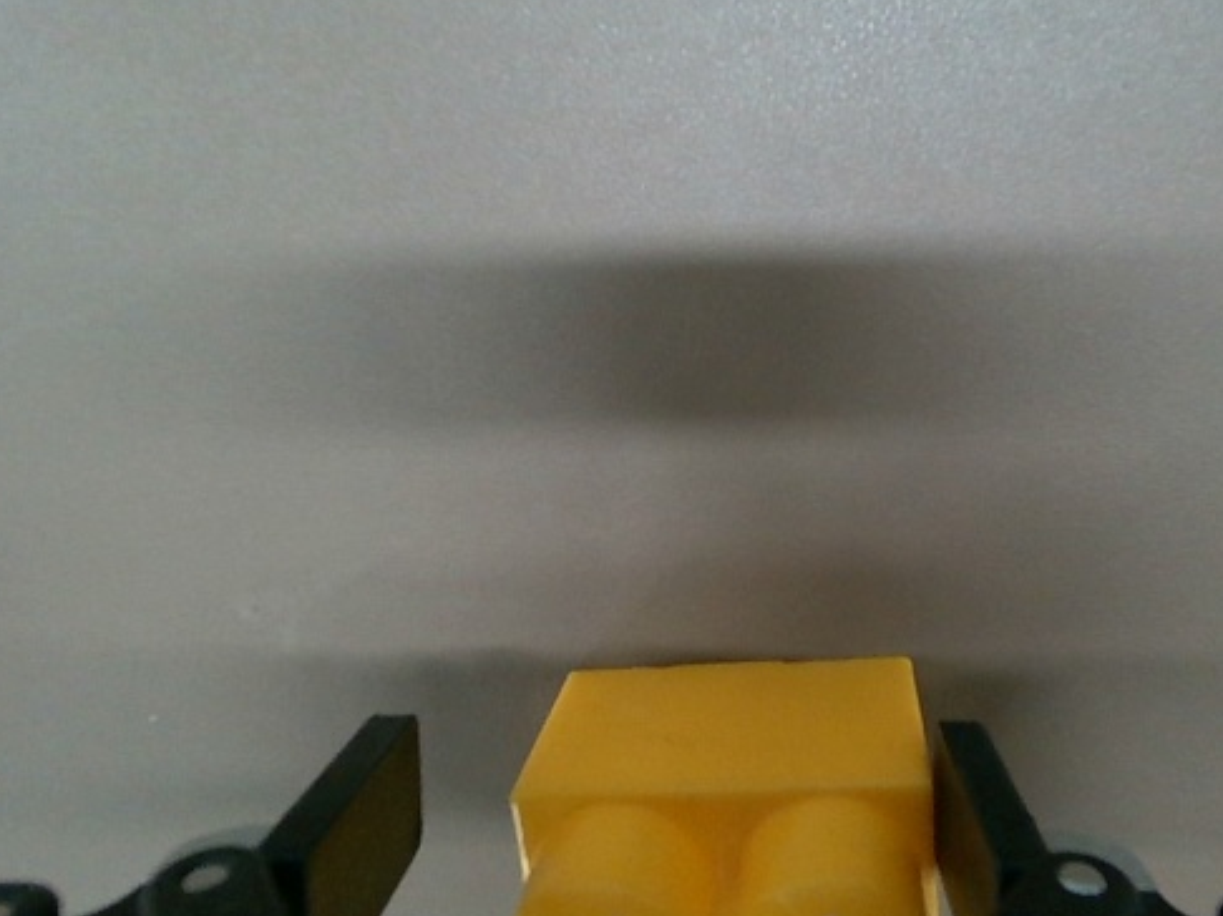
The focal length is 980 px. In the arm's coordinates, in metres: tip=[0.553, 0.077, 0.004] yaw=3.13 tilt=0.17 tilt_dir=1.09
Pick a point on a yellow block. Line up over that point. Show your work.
Yellow block: pixel (725, 804)
Spot straight below the gripper: (678, 749)
Gap right in the image ≈ 0.010 m
Gap up in the image ≈ 0.006 m (as if seen from straight overhead; perspective puts the point's pixel below the landing spot)
Image right, in the arm's axes = (cos(yaw), sin(yaw)) = (cos(3.13), sin(3.13)) = (-1.000, 0.012)
Image up, in the arm's axes = (-sin(yaw), cos(yaw)) = (-0.012, -1.000)
Move = gap right × image right + gap up × image up = 0.010 × (-1.000, 0.012) + 0.006 × (-0.012, -1.000) = (-0.010, -0.006) m
Goal = tip + move = (0.553, 0.077) + (-0.010, -0.006) = (0.543, 0.071) m
Length of the move = √((-0.010)² + (-0.006)²) = 0.012 m
Lined up to begin with (within 0.02 m)? 0.012 < 0.02, so yes
